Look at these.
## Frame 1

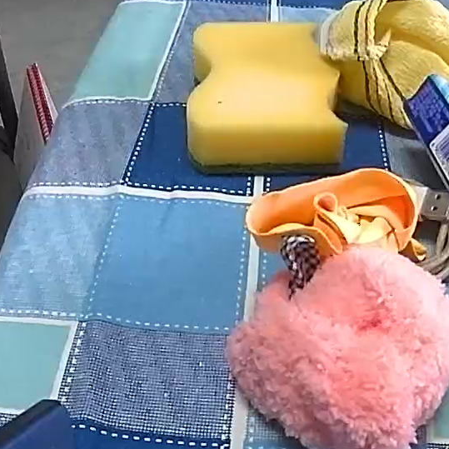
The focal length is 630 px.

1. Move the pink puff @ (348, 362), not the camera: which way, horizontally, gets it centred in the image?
left
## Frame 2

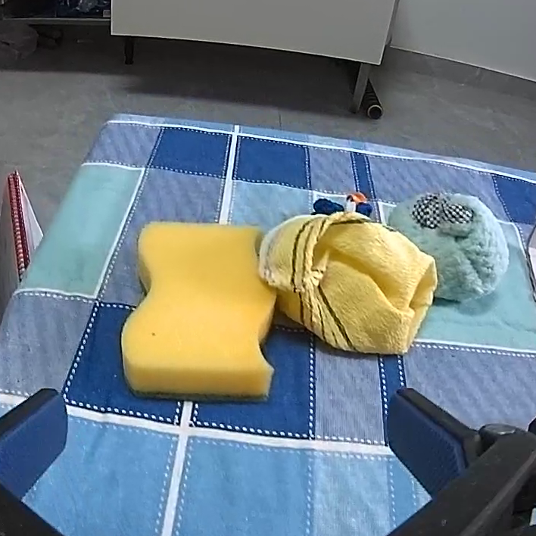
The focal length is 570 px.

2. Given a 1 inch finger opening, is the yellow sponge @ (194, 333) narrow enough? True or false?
False.
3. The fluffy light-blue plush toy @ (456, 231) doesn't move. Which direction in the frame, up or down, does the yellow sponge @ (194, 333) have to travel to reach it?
up
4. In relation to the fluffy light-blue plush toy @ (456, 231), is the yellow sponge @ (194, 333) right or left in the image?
left
